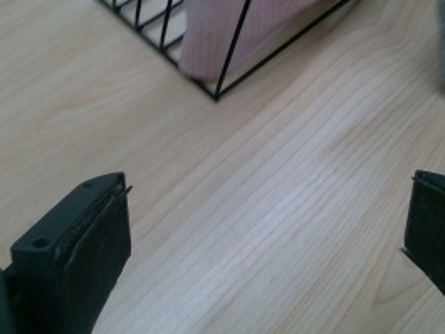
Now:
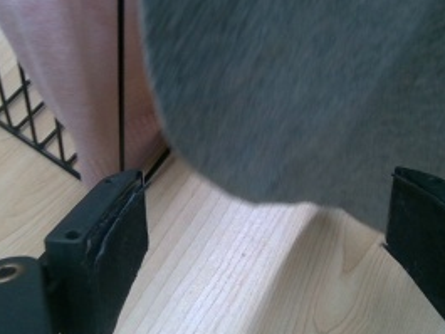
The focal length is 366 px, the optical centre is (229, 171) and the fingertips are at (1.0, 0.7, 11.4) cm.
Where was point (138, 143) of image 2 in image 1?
[259, 26]
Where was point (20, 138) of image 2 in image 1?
[121, 17]
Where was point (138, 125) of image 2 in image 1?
[265, 6]
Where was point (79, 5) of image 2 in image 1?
out of view
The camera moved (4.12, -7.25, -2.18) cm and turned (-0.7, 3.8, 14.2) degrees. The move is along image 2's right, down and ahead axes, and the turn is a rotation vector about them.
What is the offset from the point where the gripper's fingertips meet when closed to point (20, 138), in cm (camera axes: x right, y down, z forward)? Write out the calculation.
Match in image 1: (121, 17)
Lens distortion: small
Corrected for the turn = (121, 17) rotated by (0.7, -3.8, -14.2) degrees = (57, 43)
Parallax in y = 43 − 138 = -95 px
Pixels from centre = 43 − 171 = -128 px
Depth = (focal length × move down − pixels from centre × move ahead) / parallax = (366 × (-7.25) − (-128) × (-2.18)) / (-95) = (-2653.5 − 279.04) / (-95) = -2932.54 / (-95) = 30.9 cm
Right of the camera = (x − centre x) × depth / focal length = (20 − 229) × 30.9 / 366 = -17.6 cm
Down from the camera = (y − centre y) × depth / focal length = (138 − 171) × 30.9 / 366 = -2.8 cm
From the fingertips = (right, down, depth) − fingertips = (-17.6, -2.8, 30.9) − (1.0, 0.7, 11.4) = (-18.6, -3.5, 19.5) cm
Between the fingers? no
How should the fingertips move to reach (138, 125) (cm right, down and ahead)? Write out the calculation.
Match in image 1: (265, 6)
Lens distortion: small
Corrected for the turn = (265, 6) rotated by (0.7, -3.8, -14.2) degrees = (199, 0)
Parallax in y = 0 − 125 = -125 px
Pixels from centre = 0 − 171 = -171 px
Depth = (focal length × move down − pixels from centre × move ahead) / parallax = (366 × (-7.25) − (-171) × (-2.18)) / (-125) = (-2653.5 − 372.78) / (-125) = -3026.28 / (-125) = 24.2 cm
Right of the camera = (x − centre x) × depth / focal length = (138 − 229) × 24.2 / 366 = -6.0 cm
Down from the camera = (y − centre y) × depth / focal length = (125 − 171) × 24.2 / 366 = -3.0 cm
From the fingertips = (right, down, depth) − fingertips = (-6.0, -3.0, 24.2) − (1.0, 0.7, 11.4) = (-7.0, -3.7, 12.8) cm
Between the fingers? no
